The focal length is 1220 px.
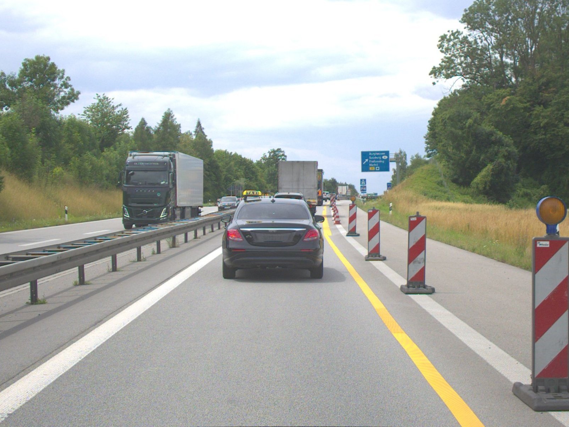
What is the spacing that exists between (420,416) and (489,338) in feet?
15.4

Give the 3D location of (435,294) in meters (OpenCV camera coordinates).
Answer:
(2.35, 1.25, 18.92)

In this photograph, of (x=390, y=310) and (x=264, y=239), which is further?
(x=264, y=239)

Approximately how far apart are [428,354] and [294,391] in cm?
259

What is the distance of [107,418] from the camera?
8.45m

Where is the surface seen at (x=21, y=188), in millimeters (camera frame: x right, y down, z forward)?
(-17012, -1632, 78863)

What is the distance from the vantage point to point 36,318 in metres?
16.0

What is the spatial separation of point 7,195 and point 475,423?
224 ft

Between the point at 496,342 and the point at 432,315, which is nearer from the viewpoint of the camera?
the point at 496,342

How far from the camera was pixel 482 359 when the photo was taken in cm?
1134

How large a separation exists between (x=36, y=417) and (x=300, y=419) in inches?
71.1

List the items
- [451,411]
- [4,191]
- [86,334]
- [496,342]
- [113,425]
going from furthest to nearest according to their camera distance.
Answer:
1. [4,191]
2. [86,334]
3. [496,342]
4. [451,411]
5. [113,425]

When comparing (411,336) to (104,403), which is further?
(411,336)

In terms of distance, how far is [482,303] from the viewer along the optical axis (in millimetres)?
17182

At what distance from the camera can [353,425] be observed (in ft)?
26.7

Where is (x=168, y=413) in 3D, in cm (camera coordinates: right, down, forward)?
(-81, 139, 853)

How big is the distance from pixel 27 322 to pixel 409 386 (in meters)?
6.96

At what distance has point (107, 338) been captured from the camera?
1301cm

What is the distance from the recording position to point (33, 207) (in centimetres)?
7536

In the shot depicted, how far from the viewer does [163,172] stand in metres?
64.4

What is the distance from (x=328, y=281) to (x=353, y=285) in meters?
1.07

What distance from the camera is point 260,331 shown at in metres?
13.6

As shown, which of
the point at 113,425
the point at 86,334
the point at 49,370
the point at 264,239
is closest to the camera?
the point at 113,425
